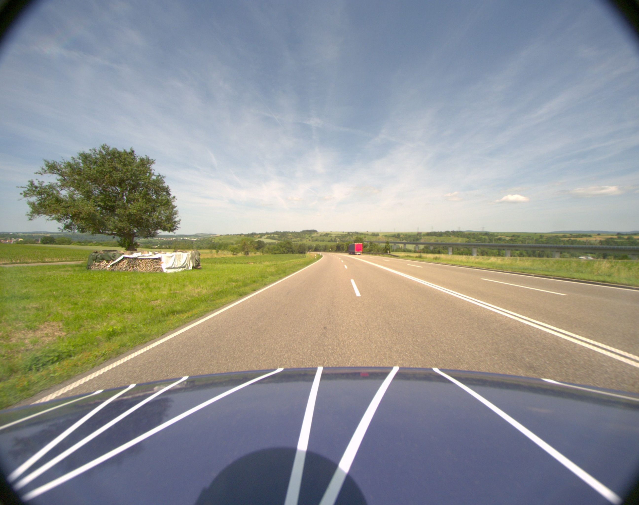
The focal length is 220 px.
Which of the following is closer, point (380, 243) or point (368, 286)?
point (368, 286)

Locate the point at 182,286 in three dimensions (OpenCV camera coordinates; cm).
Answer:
(-691, 159, 1122)

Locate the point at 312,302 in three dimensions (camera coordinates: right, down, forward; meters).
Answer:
(-0.26, 1.54, 7.28)

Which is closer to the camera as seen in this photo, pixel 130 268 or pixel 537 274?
pixel 537 274

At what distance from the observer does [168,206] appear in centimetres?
2293

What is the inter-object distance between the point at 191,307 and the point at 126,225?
2089cm

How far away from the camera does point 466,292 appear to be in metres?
8.53

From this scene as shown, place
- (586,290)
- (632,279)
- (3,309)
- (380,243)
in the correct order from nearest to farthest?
(3,309)
(586,290)
(632,279)
(380,243)

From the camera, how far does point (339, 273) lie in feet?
52.7

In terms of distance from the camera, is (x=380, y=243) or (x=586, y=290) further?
(x=380, y=243)

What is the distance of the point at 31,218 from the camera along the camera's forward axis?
66.8 feet

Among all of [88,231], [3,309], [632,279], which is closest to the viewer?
[3,309]

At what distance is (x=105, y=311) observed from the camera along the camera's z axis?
22.0 feet

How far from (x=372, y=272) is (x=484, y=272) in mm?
7483

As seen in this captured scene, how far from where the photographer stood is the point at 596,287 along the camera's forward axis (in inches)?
354

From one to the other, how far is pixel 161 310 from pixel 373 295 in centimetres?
712

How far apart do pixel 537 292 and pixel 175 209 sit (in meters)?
27.6

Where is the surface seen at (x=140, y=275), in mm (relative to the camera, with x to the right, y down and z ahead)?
(-12669, 1467, 15793)

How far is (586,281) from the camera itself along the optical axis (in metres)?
9.65

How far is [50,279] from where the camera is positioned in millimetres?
13702

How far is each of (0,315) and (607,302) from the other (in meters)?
17.1

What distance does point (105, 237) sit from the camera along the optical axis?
19.0m

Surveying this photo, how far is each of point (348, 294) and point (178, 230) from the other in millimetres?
26345
